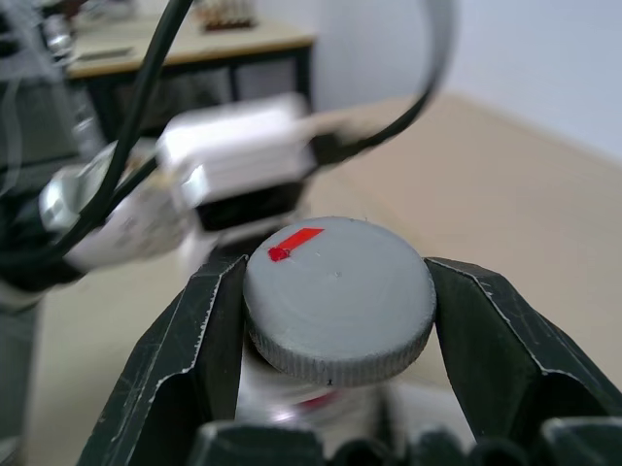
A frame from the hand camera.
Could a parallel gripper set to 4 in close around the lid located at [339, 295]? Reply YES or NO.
YES
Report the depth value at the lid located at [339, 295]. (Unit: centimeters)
I'd estimate 9.1 cm.
